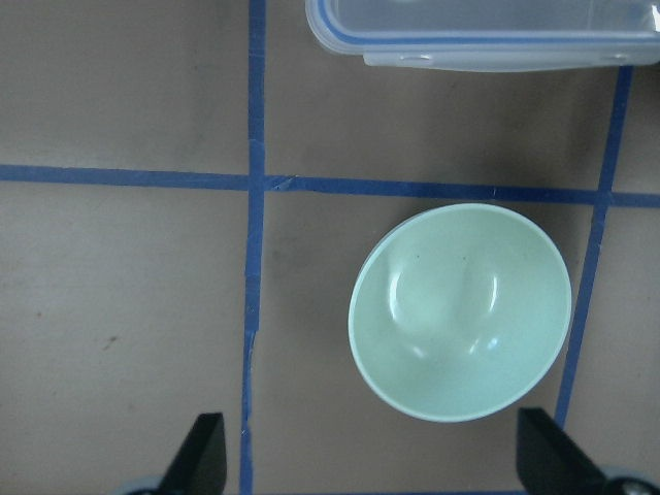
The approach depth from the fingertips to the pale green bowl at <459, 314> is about 0.179 metres.
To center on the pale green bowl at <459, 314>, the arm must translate right.
